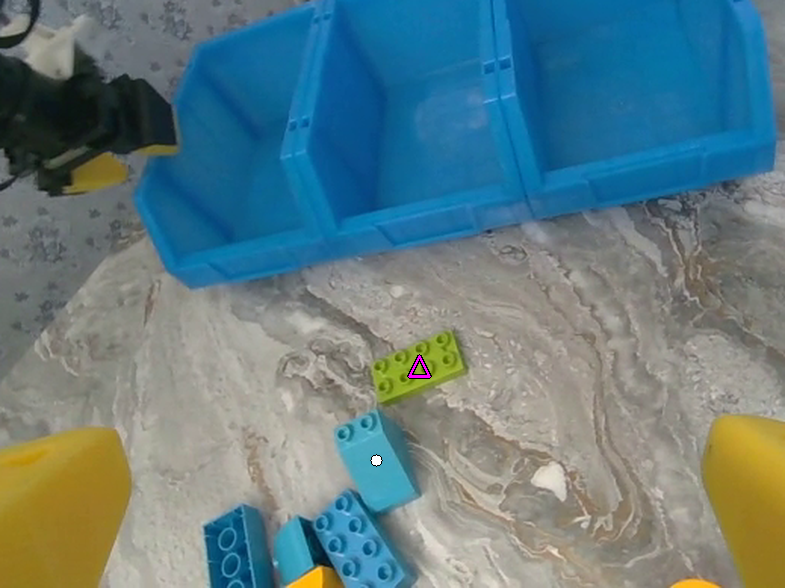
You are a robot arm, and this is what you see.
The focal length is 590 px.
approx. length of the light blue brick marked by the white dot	58 millimeters
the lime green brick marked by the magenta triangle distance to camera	400 millimeters
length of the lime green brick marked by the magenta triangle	63 millimeters
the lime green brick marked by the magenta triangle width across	32 millimeters
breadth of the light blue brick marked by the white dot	41 millimeters
